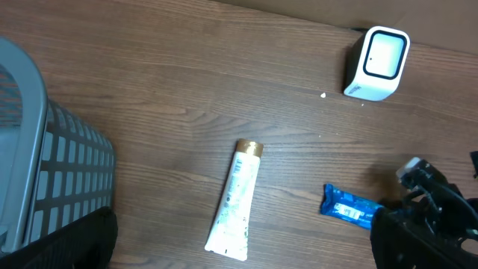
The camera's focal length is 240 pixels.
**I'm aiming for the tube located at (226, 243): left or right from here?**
left

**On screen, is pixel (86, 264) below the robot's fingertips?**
yes

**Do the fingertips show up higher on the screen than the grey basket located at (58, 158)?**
no

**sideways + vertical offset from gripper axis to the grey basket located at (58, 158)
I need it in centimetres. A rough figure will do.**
left 18 centimetres, down 6 centimetres

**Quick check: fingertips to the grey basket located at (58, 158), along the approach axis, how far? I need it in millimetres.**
138 millimetres

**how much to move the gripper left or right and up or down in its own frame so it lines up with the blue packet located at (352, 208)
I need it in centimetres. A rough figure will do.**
right 21 centimetres, down 25 centimetres

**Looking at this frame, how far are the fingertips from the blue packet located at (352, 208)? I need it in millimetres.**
423 millimetres

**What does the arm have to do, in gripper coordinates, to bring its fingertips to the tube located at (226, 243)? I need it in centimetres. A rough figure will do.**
left 2 centimetres, down 29 centimetres, forward 23 centimetres

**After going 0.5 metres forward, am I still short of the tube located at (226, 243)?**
no

